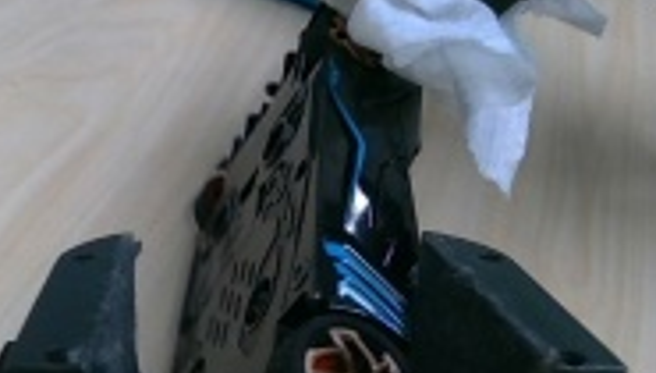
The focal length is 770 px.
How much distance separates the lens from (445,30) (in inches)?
6.25

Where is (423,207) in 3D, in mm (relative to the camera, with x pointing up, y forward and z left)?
(-7, 256, -30)

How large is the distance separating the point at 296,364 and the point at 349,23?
94 mm

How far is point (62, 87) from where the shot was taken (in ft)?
0.762

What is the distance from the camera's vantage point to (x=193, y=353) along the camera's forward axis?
0.159m

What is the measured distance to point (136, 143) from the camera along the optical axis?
0.741ft

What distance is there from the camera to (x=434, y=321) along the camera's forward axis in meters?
0.088

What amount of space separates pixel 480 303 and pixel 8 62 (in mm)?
197

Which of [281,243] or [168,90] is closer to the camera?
[281,243]

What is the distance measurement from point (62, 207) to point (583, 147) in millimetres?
213

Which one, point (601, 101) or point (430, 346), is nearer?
point (430, 346)

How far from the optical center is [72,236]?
191mm

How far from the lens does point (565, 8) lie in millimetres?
190

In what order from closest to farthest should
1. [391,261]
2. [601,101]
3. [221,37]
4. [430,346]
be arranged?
[430,346] < [391,261] < [221,37] < [601,101]

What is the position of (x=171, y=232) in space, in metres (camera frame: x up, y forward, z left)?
(-0.012, 0.205, 0.043)

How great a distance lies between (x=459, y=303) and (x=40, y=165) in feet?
0.502

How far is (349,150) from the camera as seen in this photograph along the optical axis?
0.133m

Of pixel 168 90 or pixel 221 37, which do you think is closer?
pixel 168 90

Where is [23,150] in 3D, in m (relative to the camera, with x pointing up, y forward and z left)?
(0.010, 0.206, 0.085)

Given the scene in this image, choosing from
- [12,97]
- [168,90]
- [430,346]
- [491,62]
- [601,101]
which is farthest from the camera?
[601,101]

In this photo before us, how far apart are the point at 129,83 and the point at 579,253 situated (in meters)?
0.158

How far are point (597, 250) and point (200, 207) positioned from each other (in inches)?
5.57

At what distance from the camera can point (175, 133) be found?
0.776 feet
